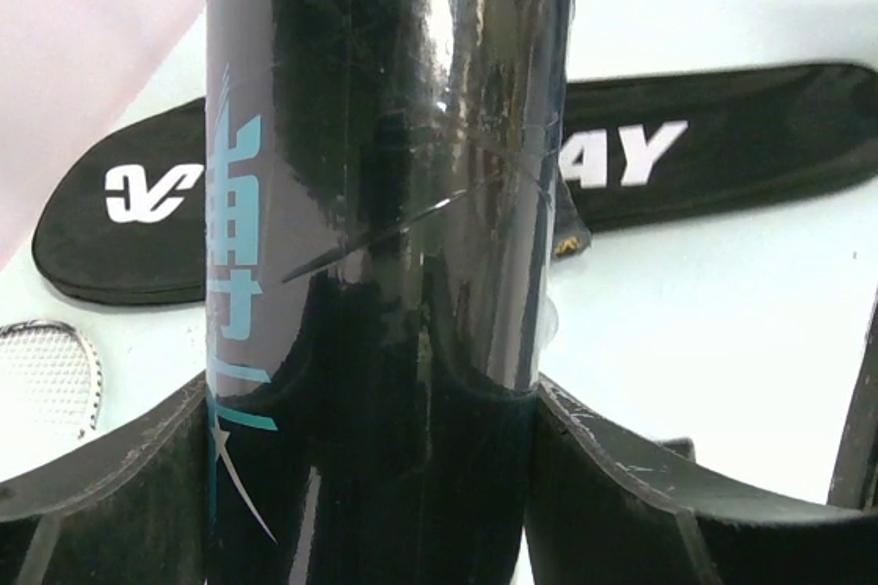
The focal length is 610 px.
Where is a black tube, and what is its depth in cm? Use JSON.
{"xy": [384, 102], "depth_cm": 9.2}
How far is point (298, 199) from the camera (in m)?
0.096
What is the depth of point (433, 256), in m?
0.096
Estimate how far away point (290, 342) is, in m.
0.099
